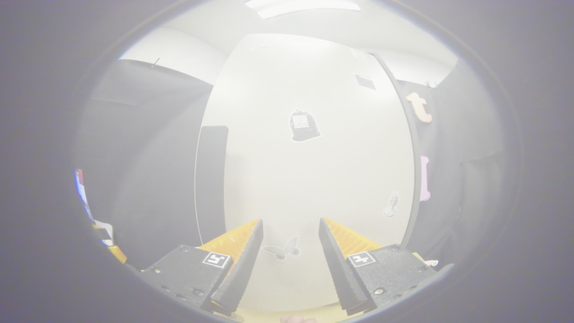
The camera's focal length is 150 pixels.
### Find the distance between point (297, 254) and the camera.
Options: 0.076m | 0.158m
0.158m

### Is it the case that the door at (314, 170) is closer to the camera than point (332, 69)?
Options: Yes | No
Yes

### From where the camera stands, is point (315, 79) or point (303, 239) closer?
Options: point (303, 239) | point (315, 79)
point (303, 239)

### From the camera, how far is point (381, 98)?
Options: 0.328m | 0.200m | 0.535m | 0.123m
0.200m

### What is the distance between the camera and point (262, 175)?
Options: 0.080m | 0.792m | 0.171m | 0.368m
0.171m

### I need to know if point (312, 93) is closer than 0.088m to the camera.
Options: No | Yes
No

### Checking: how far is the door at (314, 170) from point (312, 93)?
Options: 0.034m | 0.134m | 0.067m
0.134m

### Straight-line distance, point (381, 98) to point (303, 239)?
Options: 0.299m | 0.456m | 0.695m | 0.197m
0.299m

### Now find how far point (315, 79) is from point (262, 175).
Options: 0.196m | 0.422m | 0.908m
0.196m

